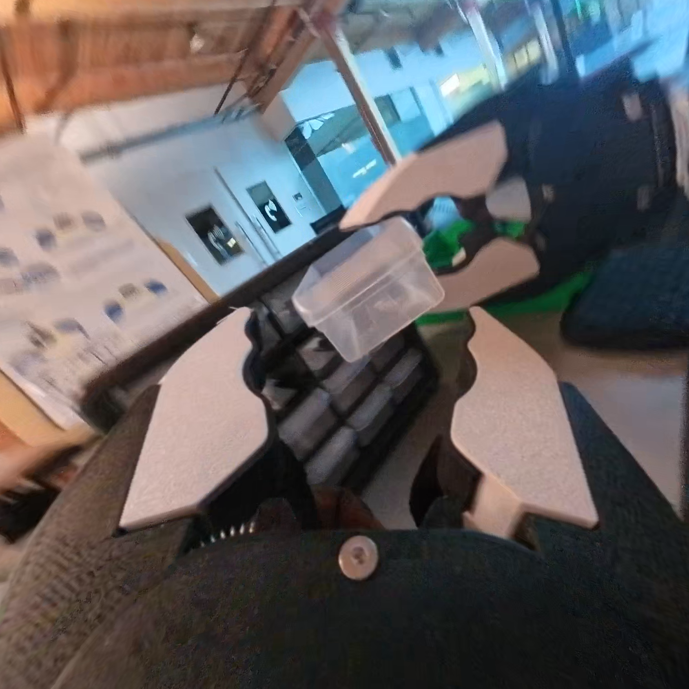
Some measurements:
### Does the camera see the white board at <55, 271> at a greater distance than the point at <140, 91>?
nope

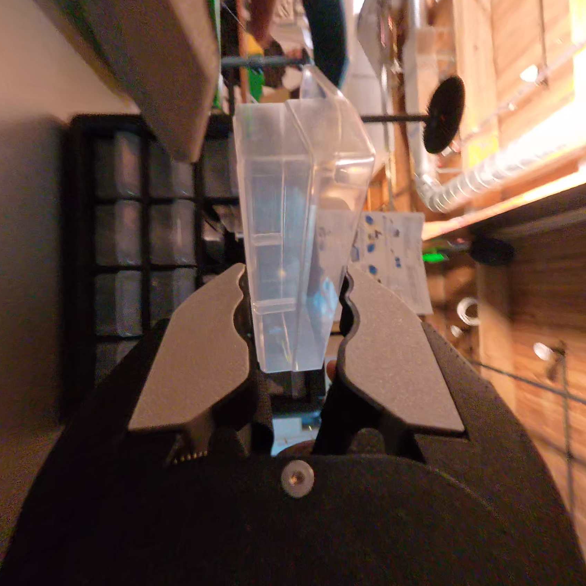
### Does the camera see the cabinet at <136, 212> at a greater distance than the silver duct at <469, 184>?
nope

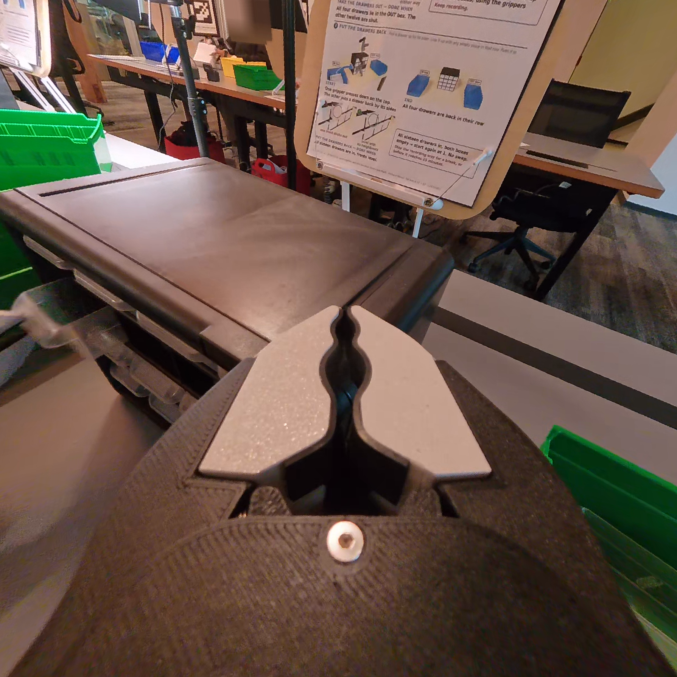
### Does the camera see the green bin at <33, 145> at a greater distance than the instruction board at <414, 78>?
yep

